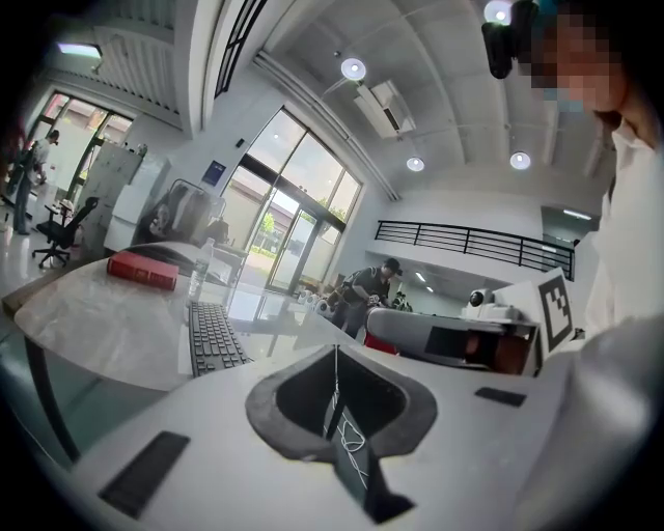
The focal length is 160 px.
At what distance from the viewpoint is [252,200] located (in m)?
3.26

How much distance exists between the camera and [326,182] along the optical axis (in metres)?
4.42

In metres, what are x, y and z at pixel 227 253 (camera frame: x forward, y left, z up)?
(2.483, 1.861, 0.292)

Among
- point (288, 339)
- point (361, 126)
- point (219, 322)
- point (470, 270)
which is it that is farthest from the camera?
point (361, 126)

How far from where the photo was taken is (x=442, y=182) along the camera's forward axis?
4543 mm

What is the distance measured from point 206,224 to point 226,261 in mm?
728

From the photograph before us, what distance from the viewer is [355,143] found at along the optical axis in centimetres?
387.5

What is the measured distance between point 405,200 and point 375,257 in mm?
2518

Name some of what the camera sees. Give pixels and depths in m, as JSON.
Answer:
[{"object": "keyboard", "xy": [213, 337], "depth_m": 0.324}]

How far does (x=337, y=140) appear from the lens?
3.89 meters

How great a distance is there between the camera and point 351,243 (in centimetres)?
515.1

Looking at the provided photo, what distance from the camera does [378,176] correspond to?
4.95 metres

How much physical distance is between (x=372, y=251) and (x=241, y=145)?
484.5cm

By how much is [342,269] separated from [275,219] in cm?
258.8

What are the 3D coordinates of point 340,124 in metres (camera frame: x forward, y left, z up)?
(3.349, -0.215, 3.916)

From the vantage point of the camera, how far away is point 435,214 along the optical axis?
4484 millimetres

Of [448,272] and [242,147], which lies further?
[448,272]

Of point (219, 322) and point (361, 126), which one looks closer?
point (219, 322)
